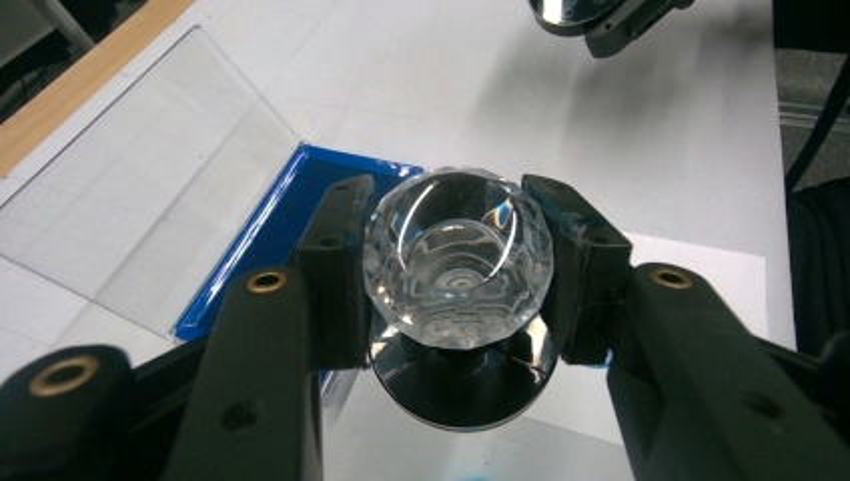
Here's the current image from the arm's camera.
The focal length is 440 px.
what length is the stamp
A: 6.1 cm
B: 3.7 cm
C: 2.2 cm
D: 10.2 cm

A

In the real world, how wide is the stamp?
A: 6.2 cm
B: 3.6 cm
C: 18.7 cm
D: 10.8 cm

B

